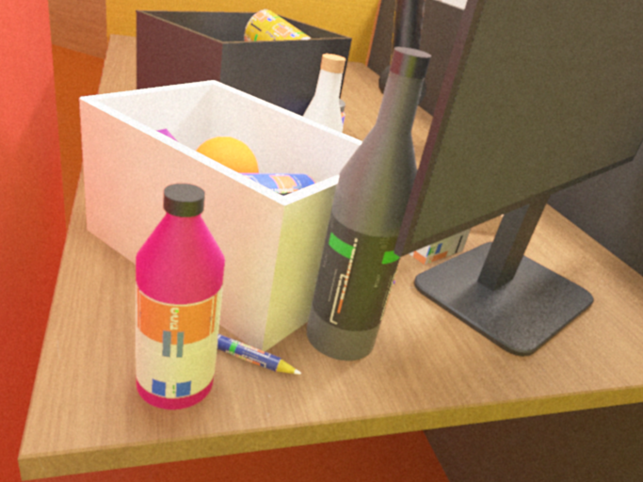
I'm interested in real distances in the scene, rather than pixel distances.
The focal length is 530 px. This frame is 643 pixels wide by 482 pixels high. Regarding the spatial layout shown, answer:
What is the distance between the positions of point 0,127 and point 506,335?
0.969m

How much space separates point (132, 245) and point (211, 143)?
150 millimetres

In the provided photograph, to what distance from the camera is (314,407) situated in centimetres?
48.2

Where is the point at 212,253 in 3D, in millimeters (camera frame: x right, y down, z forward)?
(-83, 10, 399)

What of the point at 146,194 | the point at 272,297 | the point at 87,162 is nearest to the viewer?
the point at 272,297

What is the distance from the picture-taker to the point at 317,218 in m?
0.500

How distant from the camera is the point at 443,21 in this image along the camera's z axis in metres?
1.400

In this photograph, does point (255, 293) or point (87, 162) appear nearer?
point (255, 293)

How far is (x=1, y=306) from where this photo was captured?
1005mm

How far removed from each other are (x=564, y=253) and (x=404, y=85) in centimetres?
54.6

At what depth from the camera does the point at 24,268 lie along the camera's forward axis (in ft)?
3.938

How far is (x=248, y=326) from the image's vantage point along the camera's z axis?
1.726 feet

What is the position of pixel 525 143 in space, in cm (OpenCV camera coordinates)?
(19.5, -9.3, 50.3)

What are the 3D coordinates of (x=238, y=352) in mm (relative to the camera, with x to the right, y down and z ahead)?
(-81, 108, 510)

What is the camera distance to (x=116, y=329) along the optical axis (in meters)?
0.520

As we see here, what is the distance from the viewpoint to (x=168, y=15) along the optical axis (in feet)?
2.768

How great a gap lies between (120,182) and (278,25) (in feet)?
1.459

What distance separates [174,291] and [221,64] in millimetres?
438

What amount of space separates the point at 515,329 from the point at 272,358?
300mm

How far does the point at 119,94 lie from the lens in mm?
608

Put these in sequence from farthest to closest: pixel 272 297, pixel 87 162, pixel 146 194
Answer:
1. pixel 87 162
2. pixel 146 194
3. pixel 272 297

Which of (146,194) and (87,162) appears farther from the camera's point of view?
(87,162)
